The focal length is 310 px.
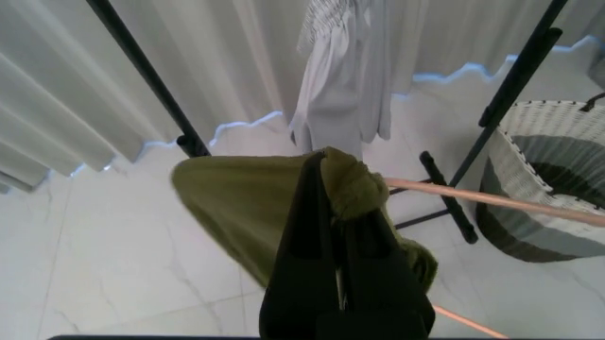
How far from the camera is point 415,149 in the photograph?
1353 millimetres

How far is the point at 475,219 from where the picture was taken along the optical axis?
3.818 feet

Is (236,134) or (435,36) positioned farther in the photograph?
(236,134)

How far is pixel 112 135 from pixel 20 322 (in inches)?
32.45

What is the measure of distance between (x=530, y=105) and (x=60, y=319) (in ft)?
5.93

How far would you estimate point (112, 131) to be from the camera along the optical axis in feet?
4.51

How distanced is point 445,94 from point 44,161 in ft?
6.33

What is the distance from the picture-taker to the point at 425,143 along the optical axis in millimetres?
1363

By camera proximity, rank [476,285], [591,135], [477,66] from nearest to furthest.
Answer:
[591,135] < [476,285] < [477,66]

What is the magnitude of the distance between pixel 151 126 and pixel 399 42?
1169 millimetres

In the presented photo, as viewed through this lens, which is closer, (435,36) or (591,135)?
(591,135)

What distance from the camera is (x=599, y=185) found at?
3.221 ft

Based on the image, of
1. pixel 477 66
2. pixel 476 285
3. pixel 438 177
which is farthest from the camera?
pixel 477 66

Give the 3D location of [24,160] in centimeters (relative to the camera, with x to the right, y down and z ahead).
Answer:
(-127.8, -5.8, 139.6)

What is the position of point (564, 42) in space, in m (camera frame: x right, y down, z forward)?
(1.300, -0.645, 1.491)

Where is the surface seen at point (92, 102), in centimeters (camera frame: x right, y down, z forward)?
(-85.2, -28.6, 123.6)

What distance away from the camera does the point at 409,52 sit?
128.4cm

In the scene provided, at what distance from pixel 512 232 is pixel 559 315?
1.066ft

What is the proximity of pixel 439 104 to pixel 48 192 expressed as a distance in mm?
1961

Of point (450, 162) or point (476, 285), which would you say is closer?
point (476, 285)

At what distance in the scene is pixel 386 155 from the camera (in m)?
1.36

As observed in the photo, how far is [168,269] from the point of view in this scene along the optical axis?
4.045 feet

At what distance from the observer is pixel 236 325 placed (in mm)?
1096
